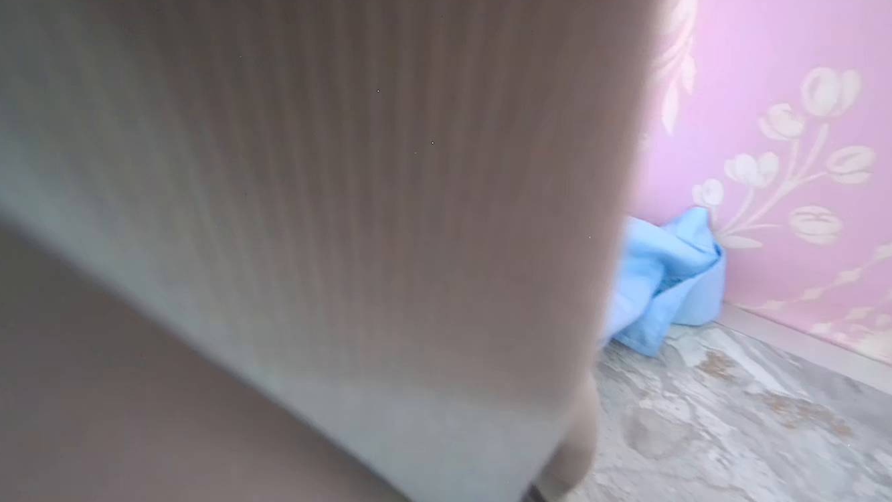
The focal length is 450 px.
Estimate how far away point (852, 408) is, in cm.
24.5
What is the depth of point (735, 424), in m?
0.253
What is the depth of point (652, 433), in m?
0.261
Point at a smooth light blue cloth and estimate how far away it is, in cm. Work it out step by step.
Location: (669, 286)
Opposite edges: (653, 355), (686, 211)
Size in the image = √((686 − 653)² + (355 − 211)²) = 148 px
Physical size ≈ 9.7 cm
Distance from the camera = focal length × physical size / size in the image = 450 × 9.7 / 148 = 29.5 cm
